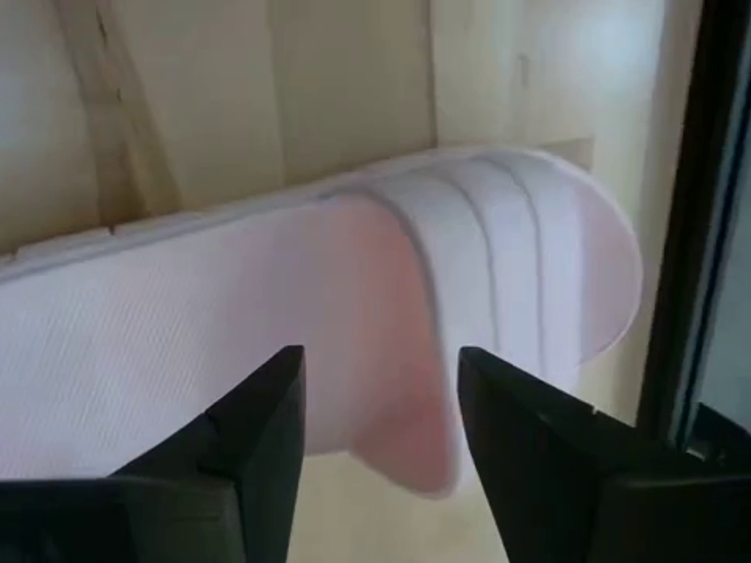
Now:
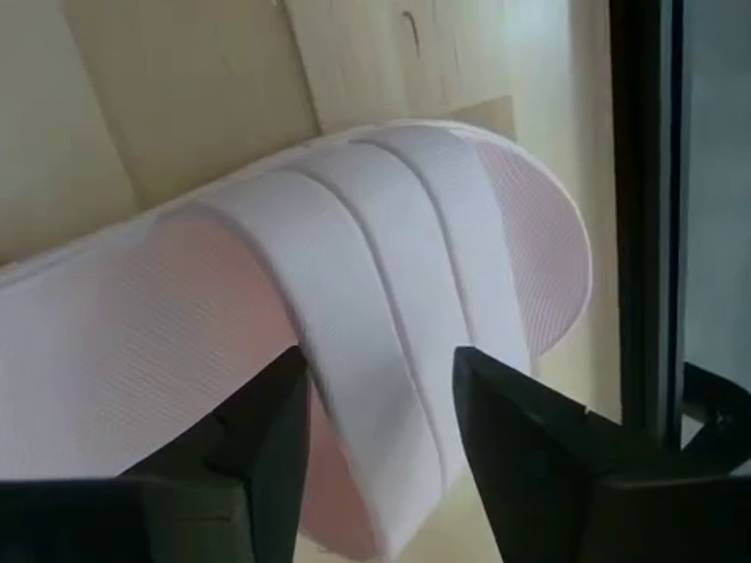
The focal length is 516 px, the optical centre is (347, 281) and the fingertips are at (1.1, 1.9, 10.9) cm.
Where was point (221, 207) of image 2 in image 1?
[385, 194]
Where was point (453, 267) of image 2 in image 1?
[539, 279]
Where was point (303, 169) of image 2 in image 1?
[442, 174]
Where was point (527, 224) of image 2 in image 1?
[593, 251]
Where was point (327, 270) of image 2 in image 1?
[457, 259]
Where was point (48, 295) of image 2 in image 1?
[223, 245]
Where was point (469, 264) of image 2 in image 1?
[551, 275]
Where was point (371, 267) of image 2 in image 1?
[484, 267]
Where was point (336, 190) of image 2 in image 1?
[469, 196]
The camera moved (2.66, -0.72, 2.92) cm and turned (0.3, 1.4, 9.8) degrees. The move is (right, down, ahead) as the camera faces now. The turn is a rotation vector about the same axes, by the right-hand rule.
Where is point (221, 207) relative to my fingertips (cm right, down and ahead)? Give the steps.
Same point in image 1: (385, 194)
Lens distortion: small
With the camera's turn undone = (385, 194) rotated by (-0.3, -1.4, -9.8) degrees = (357, 193)
Shift in x = 357 - 221 = 136 px
Pixels from centre = 357 - 347 = 10 px
Depth = (focal length · move right - pixels from centre · move ahead) / shift = (516 · 2.66 - 10 · 2.92) / 136 = (1372.56 - 29.2) / 136 = 1343.36 / 136 = 9.9 cm
Right of the camera = (x - centre x) · depth / focal length = (221 - 347) · 9.9 / 516 = -2.4 cm
Down from the camera = (y - centre y) · depth / focal length = (207 - 281) · 9.9 / 516 = -1.4 cm
From the fingertips = (right, down, depth) - fingertips = (-2.4, -1.4, 9.9) - (1.1, 1.9, 10.9) = (-3.5, -3.3, -1.0) cm
Between the fingers? no
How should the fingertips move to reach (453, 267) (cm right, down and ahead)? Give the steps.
Same point in image 1: (539, 279)
Lens distortion: small
With the camera's turn undone = (539, 279) rotated by (-0.3, -1.4, -9.8) degrees = (522, 250)
Shift in x = 522 - 453 = 69 px
Pixels from centre = 522 - 347 = 175 px
Depth = (focal length · move right - pixels from centre · move ahead) / shift = (516 · 2.66 - 175 · 2.92) / 69 = (1372.56 - 511) / 69 = 861.56 / 69 = 12.5 cm
Right of the camera = (x - centre x) · depth / focal length = (453 - 347) · 12.5 / 516 = 2.6 cm
Down from the camera = (y - centre y) · depth / focal length = (267 - 281) · 12.5 / 516 = -0.3 cm
From the fingertips = (right, down, depth) - fingertips = (2.6, -0.3, 12.5) - (1.1, 1.9, 10.9) = (1.5, -2.2, 1.6) cm
Between the fingers? no
